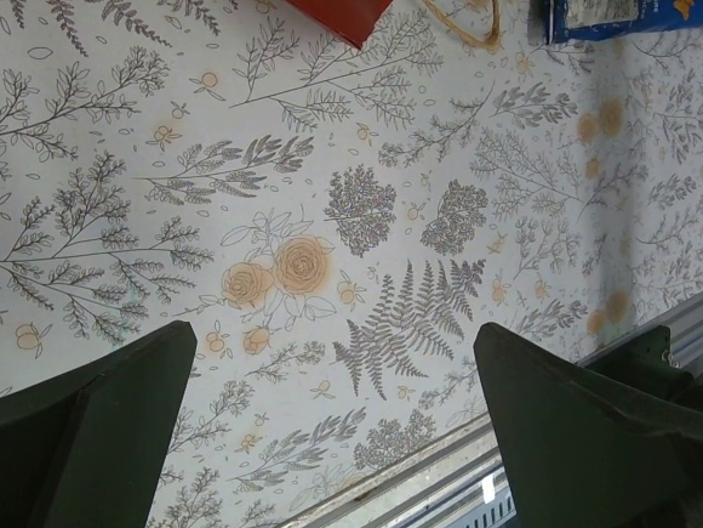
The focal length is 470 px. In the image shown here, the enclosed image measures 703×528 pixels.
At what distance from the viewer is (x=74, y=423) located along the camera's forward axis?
0.08 metres

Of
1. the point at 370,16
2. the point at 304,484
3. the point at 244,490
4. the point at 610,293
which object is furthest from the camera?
the point at 610,293

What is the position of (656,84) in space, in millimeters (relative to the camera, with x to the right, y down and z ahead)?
(324, -191, 502)

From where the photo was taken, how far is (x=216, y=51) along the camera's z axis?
27.1 cm

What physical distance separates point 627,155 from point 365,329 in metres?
0.35

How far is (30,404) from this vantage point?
7.9 centimetres

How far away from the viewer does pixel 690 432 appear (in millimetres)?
62

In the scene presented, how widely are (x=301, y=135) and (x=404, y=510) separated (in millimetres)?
318

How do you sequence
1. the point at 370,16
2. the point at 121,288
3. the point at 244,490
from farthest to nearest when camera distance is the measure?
1. the point at 244,490
2. the point at 370,16
3. the point at 121,288

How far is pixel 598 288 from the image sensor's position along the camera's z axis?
500 millimetres

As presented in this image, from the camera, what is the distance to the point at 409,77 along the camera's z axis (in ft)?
1.12

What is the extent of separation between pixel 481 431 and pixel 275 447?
0.683 feet

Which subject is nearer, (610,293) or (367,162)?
(367,162)

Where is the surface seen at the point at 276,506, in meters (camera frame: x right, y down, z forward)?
(-0.054, 0.174, 0.334)

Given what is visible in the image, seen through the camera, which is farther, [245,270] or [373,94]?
[373,94]

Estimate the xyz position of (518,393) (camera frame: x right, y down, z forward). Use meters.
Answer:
(0.040, 0.031, 0.114)

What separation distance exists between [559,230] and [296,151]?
28.1cm

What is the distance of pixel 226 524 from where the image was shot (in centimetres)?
31.5

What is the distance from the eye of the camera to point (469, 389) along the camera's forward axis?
420 mm

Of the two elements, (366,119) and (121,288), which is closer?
(121,288)

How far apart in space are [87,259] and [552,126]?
0.39 m

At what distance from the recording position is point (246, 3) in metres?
0.28

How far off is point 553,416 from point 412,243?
27.3 centimetres
